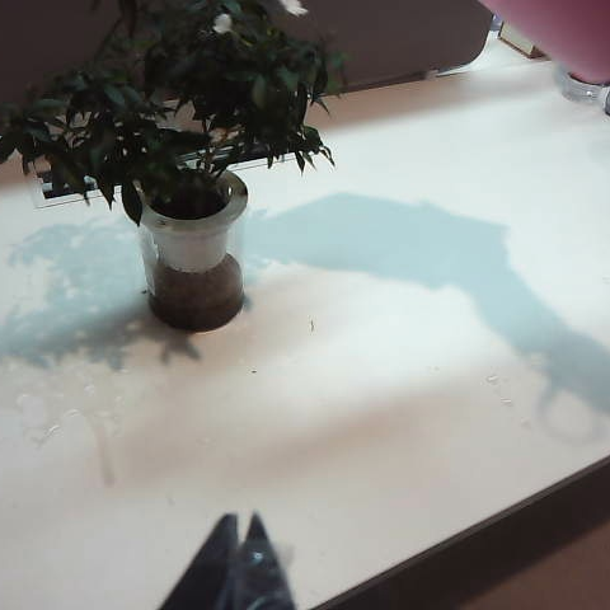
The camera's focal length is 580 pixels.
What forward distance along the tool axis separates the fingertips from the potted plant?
0.39 m from the fingertips.
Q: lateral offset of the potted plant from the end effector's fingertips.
For the potted plant: 0.06 m left.
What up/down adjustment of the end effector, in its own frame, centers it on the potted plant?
Jog 0.03 m up.
